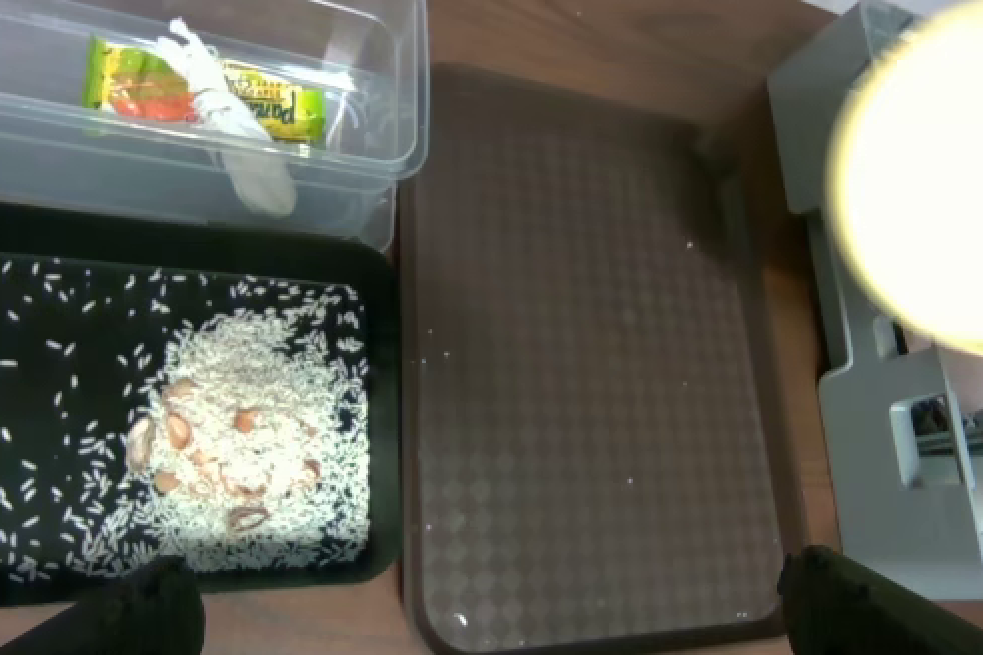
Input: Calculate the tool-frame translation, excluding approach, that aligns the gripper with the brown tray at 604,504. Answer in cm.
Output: right: 7.7 cm and down: 20.2 cm
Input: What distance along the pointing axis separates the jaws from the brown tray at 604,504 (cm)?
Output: around 26.8 cm
